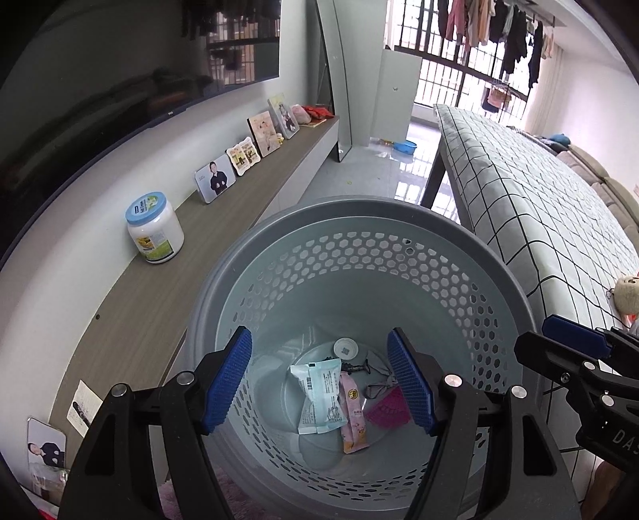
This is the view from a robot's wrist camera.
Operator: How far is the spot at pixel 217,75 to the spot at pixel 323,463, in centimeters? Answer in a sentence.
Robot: A string stretched from the spot at pixel 217,75 to the spot at pixel 323,463 would measure 97.9 cm.
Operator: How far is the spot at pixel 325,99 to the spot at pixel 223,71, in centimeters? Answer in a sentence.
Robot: A string stretched from the spot at pixel 325,99 to the spot at pixel 223,71 would measure 118.1 cm.
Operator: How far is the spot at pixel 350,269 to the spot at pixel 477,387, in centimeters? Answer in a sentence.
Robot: A string stretched from the spot at pixel 350,269 to the spot at pixel 477,387 would measure 18.8 cm.
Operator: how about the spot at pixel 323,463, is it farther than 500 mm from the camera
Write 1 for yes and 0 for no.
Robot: 0
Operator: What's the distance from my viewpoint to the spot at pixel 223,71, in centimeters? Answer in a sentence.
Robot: Looking through the camera, the spot at pixel 223,71 is about 55.8 cm away.
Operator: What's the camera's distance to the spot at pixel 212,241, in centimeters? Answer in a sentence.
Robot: The distance from the camera to the spot at pixel 212,241 is 62.0 cm.
